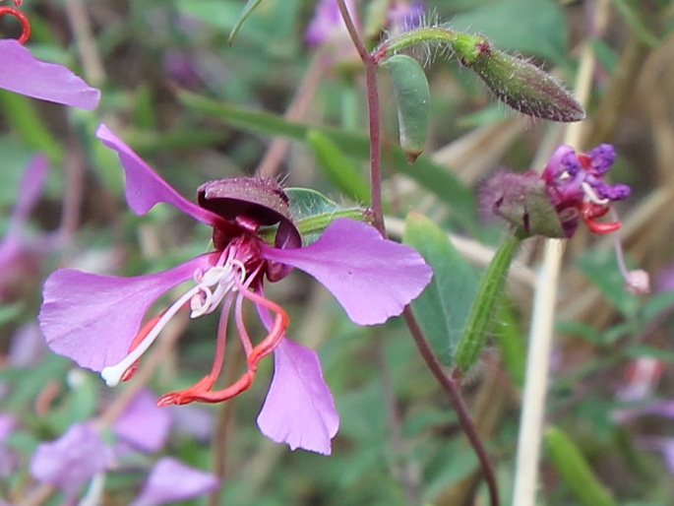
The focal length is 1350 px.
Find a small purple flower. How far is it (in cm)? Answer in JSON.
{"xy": [231, 282], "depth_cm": 9.6}
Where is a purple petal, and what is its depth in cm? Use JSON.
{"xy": [102, 310], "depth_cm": 9.4}
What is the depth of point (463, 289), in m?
0.110
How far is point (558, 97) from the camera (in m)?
0.094
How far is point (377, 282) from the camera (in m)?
0.088
